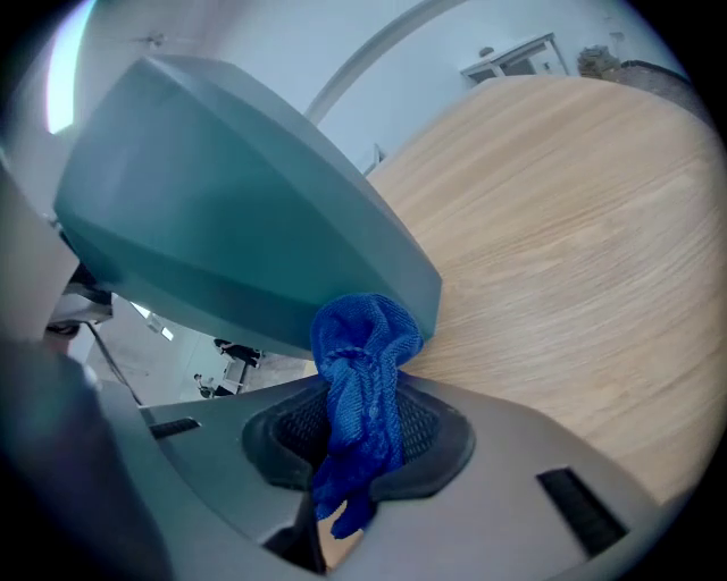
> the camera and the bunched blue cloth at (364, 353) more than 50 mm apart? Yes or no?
Yes.
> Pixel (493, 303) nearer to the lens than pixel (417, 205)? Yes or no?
Yes.
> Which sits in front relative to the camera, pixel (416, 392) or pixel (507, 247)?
Pixel (416, 392).
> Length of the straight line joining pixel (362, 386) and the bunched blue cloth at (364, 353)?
About 17 mm.
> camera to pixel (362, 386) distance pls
About 77 mm.
